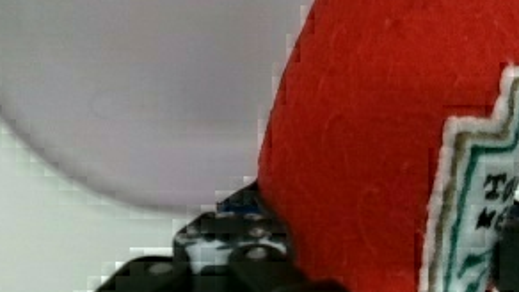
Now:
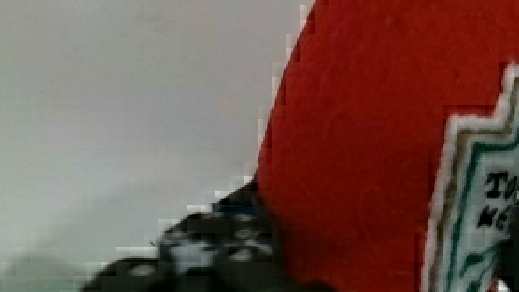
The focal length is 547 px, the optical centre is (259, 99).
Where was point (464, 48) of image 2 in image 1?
moved
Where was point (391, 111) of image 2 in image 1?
moved
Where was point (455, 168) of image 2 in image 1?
moved
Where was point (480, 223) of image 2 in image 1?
moved
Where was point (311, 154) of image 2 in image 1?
moved
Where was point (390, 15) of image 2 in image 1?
moved
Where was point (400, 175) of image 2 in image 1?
moved
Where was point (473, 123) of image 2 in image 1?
moved
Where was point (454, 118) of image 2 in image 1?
moved
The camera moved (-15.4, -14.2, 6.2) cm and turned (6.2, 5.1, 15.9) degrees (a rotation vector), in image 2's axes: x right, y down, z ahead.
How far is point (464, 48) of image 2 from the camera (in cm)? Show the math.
Match in image 1: it moved, so can't triangulate
Estimated depth ~ 12.3 cm
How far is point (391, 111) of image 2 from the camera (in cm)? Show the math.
Match in image 1: it moved, so can't triangulate
Estimated depth ~ 12.9 cm
